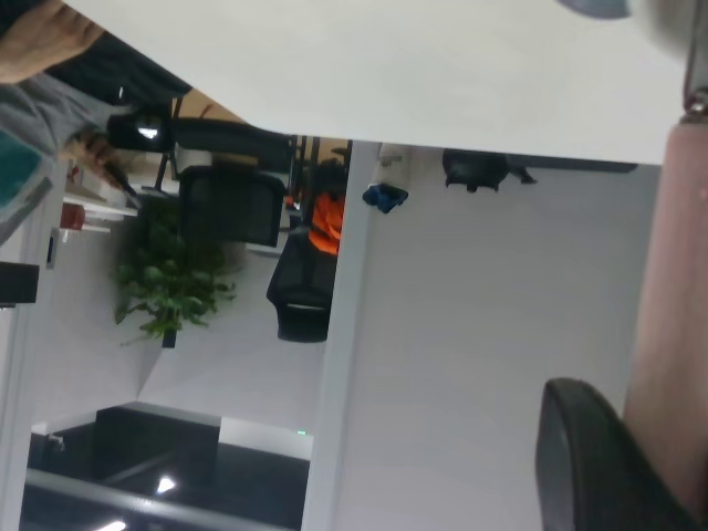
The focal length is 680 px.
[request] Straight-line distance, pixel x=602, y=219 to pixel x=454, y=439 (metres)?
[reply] They're about 0.6 metres apart.
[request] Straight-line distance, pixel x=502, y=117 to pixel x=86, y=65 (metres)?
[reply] They're about 1.0 metres apart.
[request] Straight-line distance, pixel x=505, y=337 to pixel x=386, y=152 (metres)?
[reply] They're about 0.5 metres apart.
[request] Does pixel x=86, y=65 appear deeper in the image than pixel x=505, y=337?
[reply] No.
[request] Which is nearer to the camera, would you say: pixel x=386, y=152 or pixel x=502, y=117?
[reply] Pixel x=502, y=117 is closer to the camera.
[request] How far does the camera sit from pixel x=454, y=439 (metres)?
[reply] It's about 1.5 metres away.
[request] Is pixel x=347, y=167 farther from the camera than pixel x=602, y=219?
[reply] Yes.
